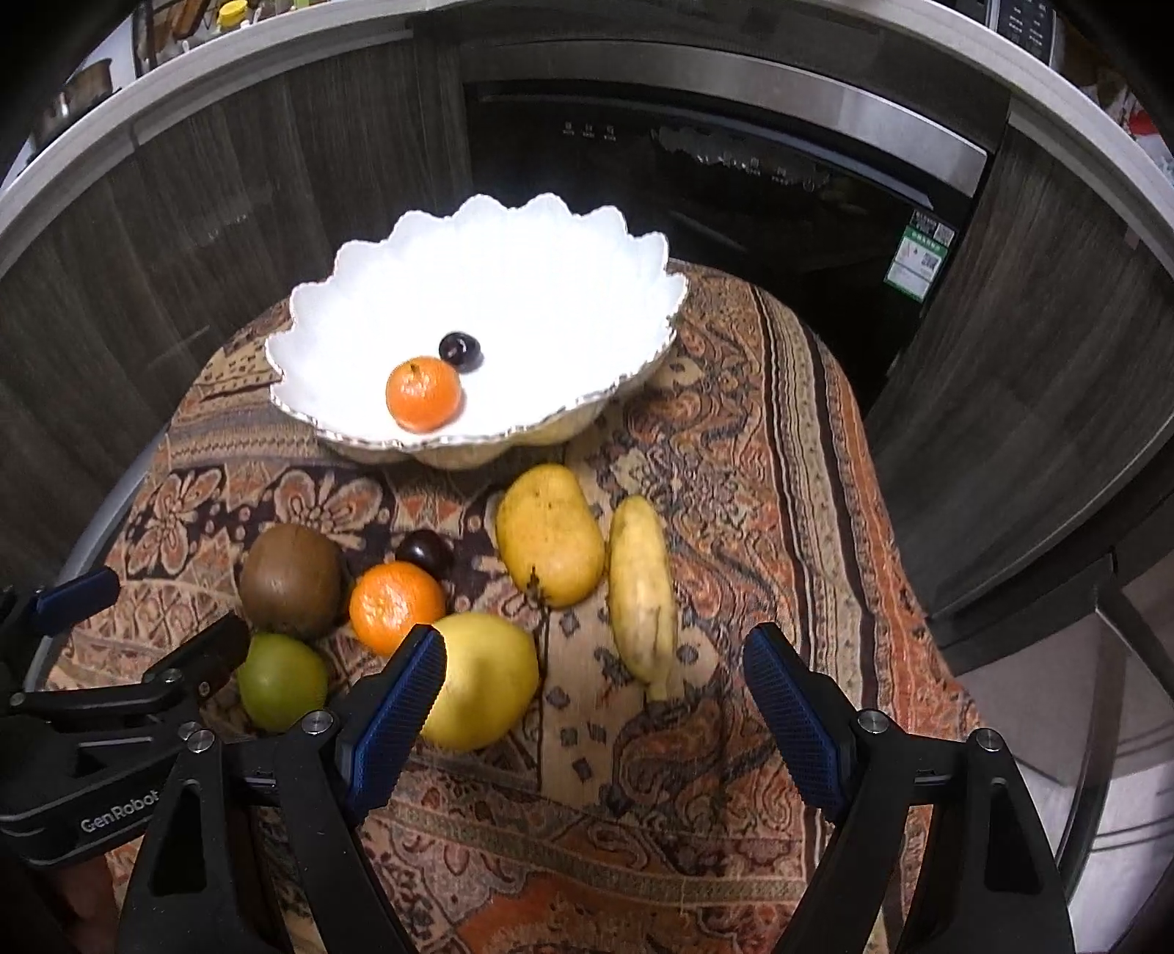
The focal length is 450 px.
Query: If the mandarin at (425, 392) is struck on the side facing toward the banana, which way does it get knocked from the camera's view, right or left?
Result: Left
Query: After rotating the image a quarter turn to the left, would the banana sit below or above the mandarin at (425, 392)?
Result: Above
